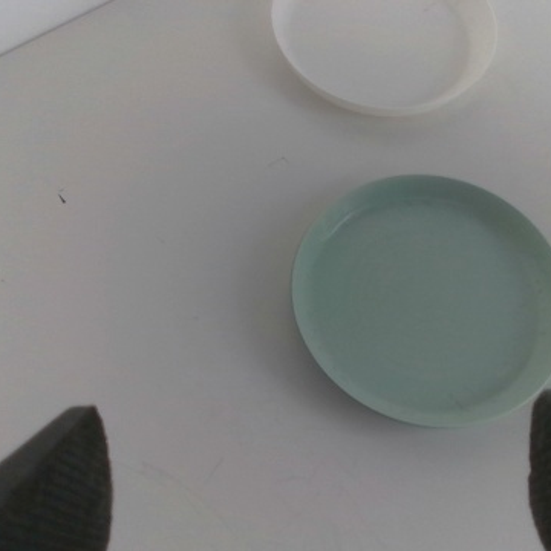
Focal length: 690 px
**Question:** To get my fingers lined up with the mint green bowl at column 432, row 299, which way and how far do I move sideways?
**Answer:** 89 millimeters right

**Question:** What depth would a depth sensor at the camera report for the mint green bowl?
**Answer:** 487 millimeters

